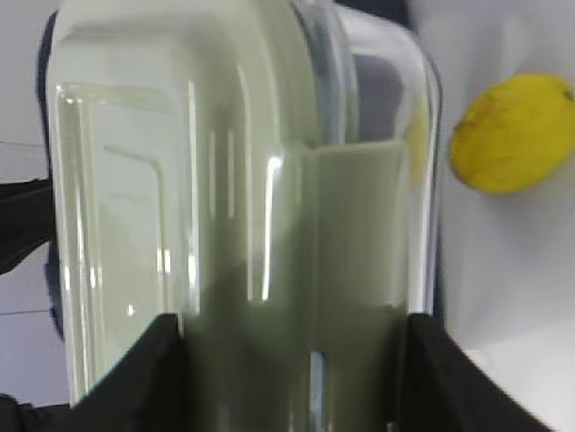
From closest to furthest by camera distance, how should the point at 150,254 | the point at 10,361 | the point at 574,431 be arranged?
1. the point at 150,254
2. the point at 574,431
3. the point at 10,361

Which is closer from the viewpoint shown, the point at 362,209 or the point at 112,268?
the point at 362,209

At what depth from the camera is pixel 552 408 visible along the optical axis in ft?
1.027

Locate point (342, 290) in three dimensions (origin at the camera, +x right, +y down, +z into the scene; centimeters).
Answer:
(0.8, 1.1, 9.4)

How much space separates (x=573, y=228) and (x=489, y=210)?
4.8 cm

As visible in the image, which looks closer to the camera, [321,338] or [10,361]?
[321,338]

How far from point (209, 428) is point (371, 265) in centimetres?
4.0

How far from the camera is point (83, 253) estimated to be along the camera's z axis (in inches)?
5.76

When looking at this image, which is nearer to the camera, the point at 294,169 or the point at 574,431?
the point at 294,169

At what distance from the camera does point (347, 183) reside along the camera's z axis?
0.296ft

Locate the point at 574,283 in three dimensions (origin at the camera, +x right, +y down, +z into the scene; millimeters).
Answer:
(138, 32, 304)

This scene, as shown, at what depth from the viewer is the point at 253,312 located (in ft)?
0.312

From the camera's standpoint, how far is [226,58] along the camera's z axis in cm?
9.2

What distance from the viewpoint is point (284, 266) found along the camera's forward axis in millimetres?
91

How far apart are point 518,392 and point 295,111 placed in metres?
0.288

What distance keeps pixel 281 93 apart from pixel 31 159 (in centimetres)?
143.6

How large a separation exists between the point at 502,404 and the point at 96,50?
0.309 feet

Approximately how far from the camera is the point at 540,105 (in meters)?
0.281

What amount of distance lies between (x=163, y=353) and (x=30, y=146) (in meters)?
1.417

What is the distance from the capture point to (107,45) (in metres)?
0.118

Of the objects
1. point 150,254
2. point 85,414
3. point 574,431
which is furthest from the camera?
point 574,431

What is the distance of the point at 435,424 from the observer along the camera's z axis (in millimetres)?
89

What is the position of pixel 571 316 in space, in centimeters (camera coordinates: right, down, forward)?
(13.7, 4.9, 30.5)
